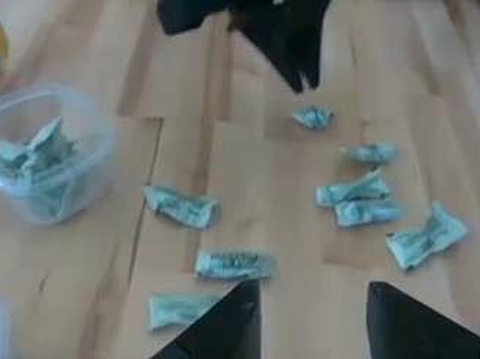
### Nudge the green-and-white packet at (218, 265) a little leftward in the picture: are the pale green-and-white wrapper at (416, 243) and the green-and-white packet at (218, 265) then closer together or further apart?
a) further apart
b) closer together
a)

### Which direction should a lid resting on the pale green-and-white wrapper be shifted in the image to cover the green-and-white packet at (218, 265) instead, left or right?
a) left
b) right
a)

